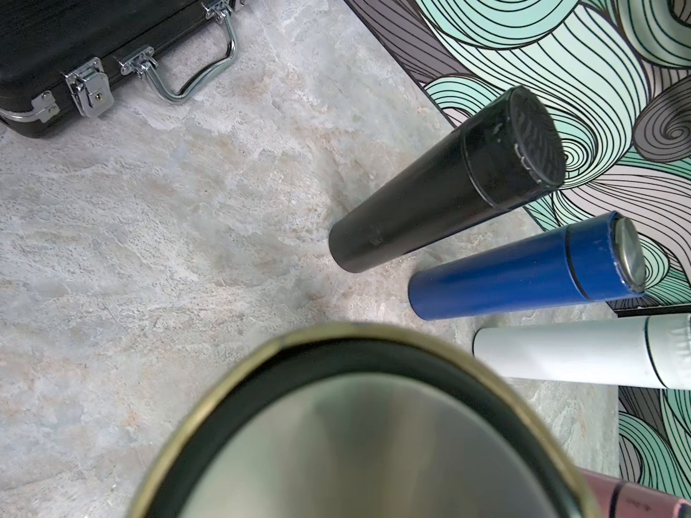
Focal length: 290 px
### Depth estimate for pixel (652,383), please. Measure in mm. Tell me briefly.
Estimated at 257 mm.

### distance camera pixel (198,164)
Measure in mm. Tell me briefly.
Maybe 293 mm.

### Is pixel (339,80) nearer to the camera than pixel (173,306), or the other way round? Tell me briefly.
Looks like pixel (173,306).

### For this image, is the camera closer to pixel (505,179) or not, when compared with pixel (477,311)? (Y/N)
Y

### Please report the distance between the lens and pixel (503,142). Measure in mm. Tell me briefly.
That's 156 mm.

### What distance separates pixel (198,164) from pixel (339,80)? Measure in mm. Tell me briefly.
Just about 229 mm.

